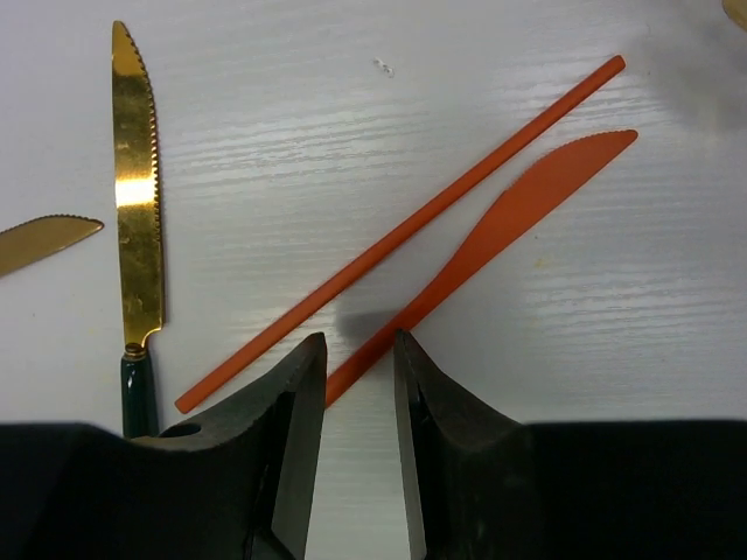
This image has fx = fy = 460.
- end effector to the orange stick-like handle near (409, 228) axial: 3 cm
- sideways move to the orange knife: right 5 cm
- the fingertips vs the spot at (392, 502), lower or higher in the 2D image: higher
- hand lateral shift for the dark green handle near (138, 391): left 9 cm
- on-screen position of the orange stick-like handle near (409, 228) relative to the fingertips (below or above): above
